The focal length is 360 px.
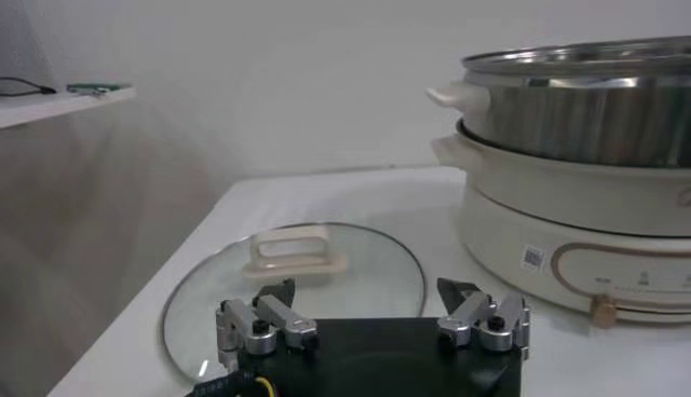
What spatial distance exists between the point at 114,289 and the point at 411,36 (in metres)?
0.917

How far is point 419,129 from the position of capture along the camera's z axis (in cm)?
70.8

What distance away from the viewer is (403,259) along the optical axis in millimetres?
432

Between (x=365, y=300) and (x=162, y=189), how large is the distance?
0.599 m

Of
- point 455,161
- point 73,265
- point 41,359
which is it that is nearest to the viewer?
point 455,161

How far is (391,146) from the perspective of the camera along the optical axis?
2.374ft

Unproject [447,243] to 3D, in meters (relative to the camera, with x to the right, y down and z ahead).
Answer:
(0.129, 0.054, 0.464)

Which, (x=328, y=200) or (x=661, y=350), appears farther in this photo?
(x=328, y=200)

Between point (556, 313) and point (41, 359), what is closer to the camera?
point (556, 313)

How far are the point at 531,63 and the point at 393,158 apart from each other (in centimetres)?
46.6

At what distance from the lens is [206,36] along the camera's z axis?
0.646 m

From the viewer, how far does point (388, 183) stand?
0.669 meters

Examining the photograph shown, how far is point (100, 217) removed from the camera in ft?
2.642

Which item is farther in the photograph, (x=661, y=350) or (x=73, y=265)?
(x=73, y=265)

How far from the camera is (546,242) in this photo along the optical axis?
0.310 metres

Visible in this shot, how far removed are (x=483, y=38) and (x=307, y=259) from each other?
0.521 meters

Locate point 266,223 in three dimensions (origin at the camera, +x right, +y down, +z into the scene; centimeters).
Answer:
(-13.0, 3.4, 55.8)

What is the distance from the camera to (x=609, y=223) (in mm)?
276

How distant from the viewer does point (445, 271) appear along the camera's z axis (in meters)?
0.409

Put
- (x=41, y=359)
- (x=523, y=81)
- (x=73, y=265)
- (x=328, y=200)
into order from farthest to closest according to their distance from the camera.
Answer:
(x=41, y=359) > (x=73, y=265) > (x=328, y=200) > (x=523, y=81)

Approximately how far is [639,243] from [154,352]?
0.424 meters

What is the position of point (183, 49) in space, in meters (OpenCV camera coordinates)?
(-0.309, -0.285, 0.656)

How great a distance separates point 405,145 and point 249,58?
13.45 inches
